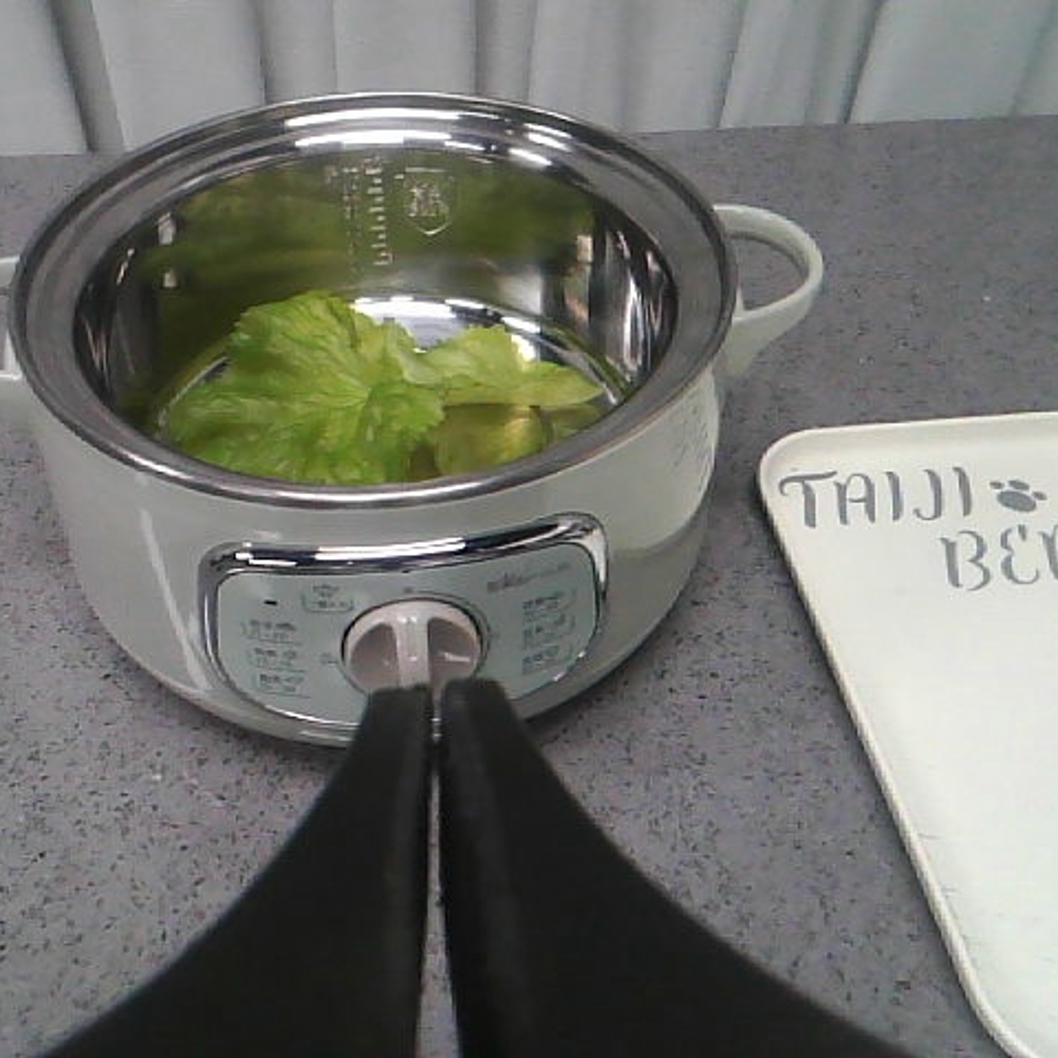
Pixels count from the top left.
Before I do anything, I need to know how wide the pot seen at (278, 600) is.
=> about 25.0 centimeters
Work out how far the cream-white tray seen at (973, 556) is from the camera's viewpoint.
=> about 43.0 centimeters
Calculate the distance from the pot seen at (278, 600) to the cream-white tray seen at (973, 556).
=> about 28.7 centimeters
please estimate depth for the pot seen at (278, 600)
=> about 29.7 centimeters
